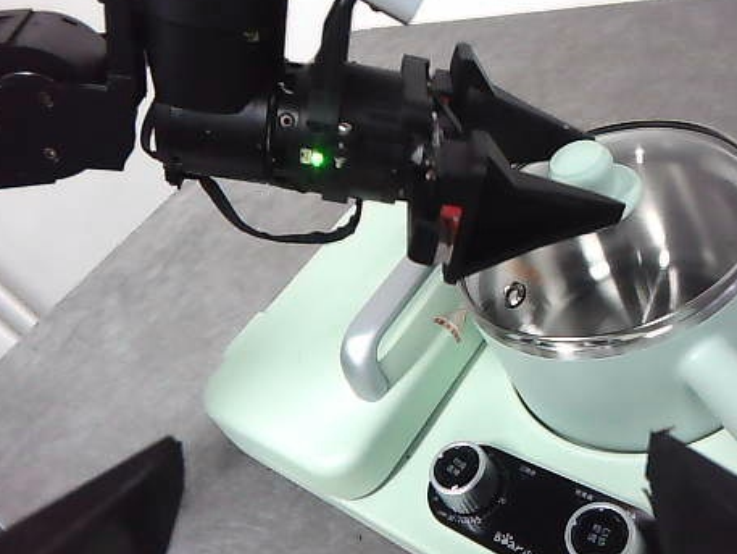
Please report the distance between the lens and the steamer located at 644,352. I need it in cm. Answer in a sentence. The steamer located at 644,352 has a depth from the camera of 31 cm.
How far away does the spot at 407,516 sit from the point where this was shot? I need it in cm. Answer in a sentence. The depth of the spot at 407,516 is 40 cm.
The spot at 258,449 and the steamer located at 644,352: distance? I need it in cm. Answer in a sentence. The distance from the spot at 258,449 to the steamer located at 644,352 is 27 cm.
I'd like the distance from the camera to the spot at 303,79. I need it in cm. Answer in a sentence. The spot at 303,79 is at a depth of 30 cm.
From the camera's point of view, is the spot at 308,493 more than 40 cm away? Yes
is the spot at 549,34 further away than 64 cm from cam Yes
